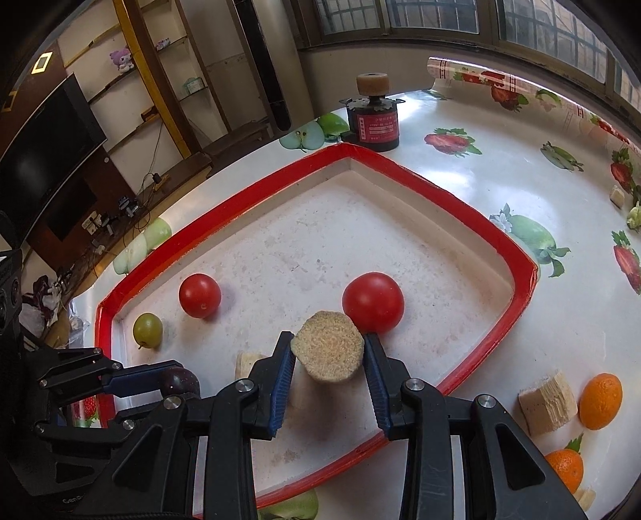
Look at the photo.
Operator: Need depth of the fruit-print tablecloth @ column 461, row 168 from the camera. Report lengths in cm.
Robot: 21.2
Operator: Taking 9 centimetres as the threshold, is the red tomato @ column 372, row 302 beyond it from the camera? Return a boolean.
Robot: true
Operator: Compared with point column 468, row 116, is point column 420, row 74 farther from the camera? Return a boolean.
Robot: true
